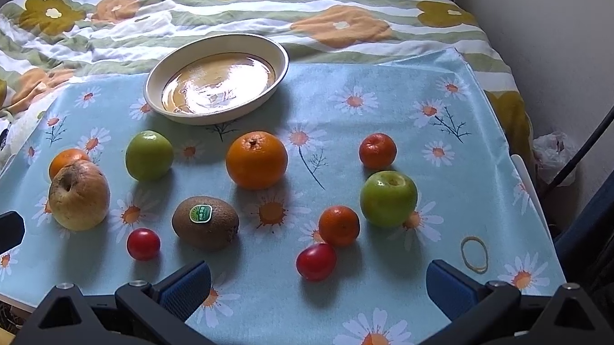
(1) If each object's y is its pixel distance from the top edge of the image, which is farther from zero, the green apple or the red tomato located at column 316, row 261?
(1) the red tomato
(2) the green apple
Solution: (1) the red tomato
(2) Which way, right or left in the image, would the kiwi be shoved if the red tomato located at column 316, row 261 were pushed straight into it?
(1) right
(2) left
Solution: (2) left
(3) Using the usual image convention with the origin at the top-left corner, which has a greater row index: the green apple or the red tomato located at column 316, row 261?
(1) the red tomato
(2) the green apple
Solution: (1) the red tomato
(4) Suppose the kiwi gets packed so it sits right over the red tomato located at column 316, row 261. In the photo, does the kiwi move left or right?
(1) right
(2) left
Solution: (1) right
